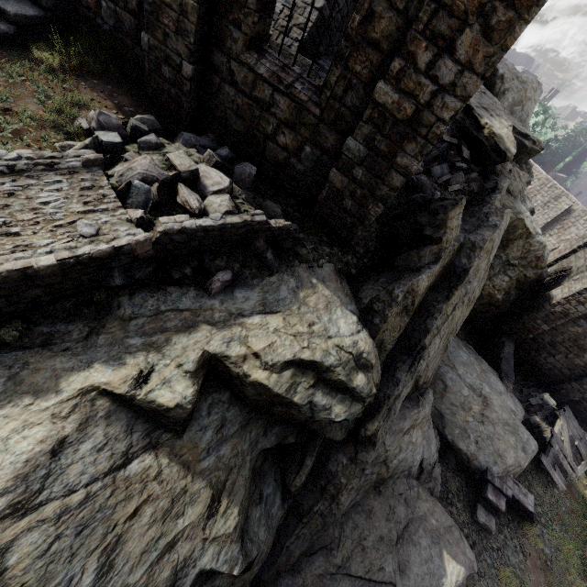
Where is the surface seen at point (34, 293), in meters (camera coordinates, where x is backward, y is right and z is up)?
(-3.71, -3.27, 0.01)

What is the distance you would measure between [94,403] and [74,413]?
8.5 inches

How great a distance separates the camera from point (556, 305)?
1611cm

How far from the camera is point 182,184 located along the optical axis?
5.28 metres

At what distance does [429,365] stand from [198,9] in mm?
10914

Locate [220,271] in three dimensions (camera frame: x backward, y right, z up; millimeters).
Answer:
(-5082, -1263, 389)

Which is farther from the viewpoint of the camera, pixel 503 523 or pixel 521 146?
pixel 521 146

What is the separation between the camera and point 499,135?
12906 millimetres

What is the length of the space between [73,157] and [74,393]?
3.46 metres

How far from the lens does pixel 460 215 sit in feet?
27.7

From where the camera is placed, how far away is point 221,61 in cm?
614

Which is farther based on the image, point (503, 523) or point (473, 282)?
point (503, 523)

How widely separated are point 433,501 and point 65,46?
16.5 meters

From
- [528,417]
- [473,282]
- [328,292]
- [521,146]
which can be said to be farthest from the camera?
[521,146]

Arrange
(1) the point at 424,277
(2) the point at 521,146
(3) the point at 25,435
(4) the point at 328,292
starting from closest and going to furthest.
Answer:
(3) the point at 25,435
(4) the point at 328,292
(1) the point at 424,277
(2) the point at 521,146

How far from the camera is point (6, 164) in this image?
3945mm

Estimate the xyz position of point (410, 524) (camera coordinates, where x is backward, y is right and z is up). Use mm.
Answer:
(-8789, 3502, -6908)

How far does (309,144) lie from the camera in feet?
20.6

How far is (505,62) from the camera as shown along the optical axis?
19.3m

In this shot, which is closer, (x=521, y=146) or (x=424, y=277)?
(x=424, y=277)

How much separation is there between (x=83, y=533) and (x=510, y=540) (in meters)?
15.6

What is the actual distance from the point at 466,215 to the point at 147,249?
12.3 meters

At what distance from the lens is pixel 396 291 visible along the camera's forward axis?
6.52 meters
